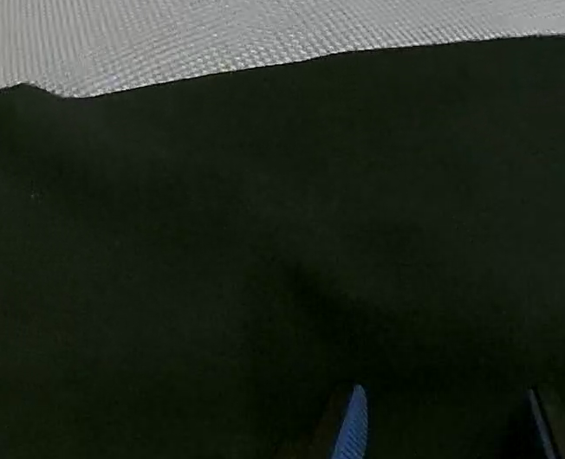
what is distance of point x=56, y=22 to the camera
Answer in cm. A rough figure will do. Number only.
22
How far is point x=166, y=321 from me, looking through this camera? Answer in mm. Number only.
134
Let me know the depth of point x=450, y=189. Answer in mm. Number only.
157
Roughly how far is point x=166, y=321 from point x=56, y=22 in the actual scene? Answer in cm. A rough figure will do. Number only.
16
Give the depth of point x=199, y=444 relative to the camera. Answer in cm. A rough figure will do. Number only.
12
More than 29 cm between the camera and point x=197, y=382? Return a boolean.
false
